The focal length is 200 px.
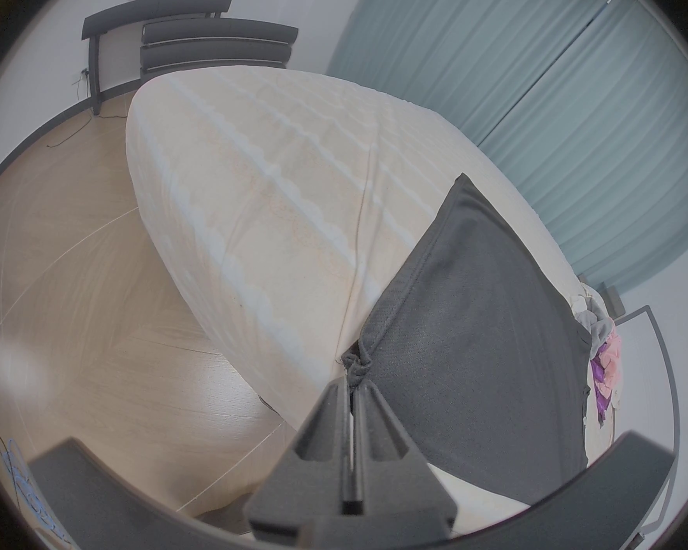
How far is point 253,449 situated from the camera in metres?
0.358

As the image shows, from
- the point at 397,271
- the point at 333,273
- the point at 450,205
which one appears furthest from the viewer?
the point at 450,205

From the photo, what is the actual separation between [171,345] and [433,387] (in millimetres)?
560

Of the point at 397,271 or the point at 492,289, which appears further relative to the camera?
the point at 492,289

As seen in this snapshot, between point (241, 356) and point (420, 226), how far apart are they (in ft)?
0.733

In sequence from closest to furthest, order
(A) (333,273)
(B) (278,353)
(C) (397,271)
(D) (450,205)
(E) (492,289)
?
(B) (278,353), (A) (333,273), (C) (397,271), (E) (492,289), (D) (450,205)

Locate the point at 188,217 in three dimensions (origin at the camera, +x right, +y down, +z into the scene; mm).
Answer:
(-122, -45, 134)

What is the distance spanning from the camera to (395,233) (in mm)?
188

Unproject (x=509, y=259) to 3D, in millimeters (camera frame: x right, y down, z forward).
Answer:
(267, -27, 268)

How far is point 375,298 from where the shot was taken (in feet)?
0.476

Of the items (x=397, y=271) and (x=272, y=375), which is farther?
(x=397, y=271)

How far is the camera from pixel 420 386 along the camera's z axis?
4.65 inches

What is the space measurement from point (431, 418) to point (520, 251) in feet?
1.225

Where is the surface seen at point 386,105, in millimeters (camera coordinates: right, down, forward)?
(118, -487, 472)

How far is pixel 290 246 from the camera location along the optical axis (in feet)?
0.460

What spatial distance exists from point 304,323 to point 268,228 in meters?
0.073

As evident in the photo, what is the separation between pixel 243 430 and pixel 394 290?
0.498m

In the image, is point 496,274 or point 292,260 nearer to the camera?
point 292,260

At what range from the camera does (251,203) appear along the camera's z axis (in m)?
0.144

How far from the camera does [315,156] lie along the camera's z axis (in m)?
0.198

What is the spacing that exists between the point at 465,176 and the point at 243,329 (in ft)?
1.475

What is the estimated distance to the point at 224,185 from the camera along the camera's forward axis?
0.468 ft

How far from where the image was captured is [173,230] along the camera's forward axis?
0.158 meters
